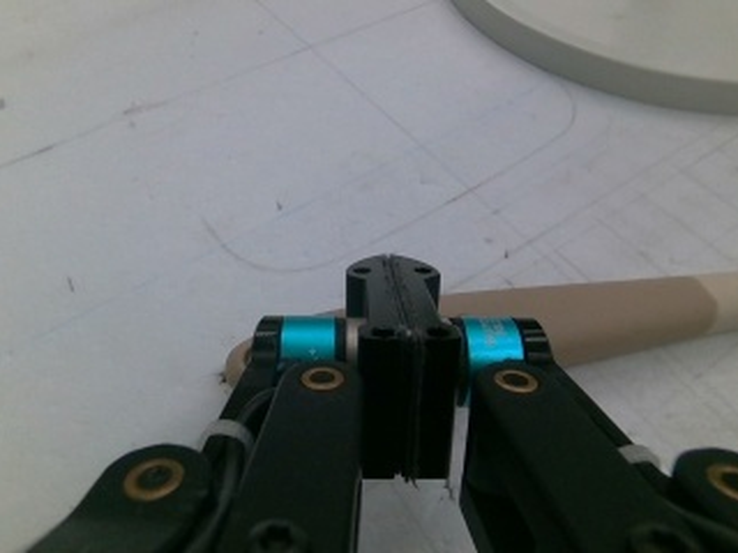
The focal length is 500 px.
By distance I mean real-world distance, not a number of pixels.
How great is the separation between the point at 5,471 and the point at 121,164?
103 mm

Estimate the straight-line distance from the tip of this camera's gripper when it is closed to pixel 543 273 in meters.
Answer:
0.057

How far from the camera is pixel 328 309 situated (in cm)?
13.7

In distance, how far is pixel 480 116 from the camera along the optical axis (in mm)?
185

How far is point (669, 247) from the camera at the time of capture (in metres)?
0.152

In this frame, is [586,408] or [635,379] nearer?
[586,408]

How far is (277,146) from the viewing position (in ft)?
0.574

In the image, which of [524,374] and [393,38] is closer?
[524,374]

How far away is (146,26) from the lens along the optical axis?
0.219 m

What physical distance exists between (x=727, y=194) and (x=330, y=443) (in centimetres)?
16.5

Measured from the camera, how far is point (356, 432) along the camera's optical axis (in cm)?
6.2

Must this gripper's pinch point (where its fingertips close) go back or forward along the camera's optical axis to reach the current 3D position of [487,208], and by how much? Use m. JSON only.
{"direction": "forward", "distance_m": 0.046}

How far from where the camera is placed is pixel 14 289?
0.457 ft

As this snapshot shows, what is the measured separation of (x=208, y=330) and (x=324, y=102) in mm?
101

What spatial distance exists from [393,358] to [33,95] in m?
0.196

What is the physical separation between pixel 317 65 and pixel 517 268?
119 millimetres

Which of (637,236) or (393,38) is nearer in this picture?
(637,236)

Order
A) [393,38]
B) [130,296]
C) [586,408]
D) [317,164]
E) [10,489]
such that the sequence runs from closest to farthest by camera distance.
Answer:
[586,408], [10,489], [130,296], [317,164], [393,38]

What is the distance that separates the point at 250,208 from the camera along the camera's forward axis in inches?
6.22

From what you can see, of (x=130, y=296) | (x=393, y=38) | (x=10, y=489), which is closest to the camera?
(x=10, y=489)

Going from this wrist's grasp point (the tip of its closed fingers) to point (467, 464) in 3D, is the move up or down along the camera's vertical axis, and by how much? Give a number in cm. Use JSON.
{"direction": "down", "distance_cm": 2.1}

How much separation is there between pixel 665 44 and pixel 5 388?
24.5 centimetres

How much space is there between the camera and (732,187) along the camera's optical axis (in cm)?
16.7

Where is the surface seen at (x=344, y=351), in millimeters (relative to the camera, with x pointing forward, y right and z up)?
(84, -4, -13)

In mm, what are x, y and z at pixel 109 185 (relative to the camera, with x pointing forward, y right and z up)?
(163, -88, 31)

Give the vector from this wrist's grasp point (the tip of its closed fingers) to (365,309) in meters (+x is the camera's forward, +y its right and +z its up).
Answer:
(-0.020, -0.003, 0.001)

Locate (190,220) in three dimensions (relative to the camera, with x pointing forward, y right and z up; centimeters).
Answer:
(15.5, -5.7, 1.8)
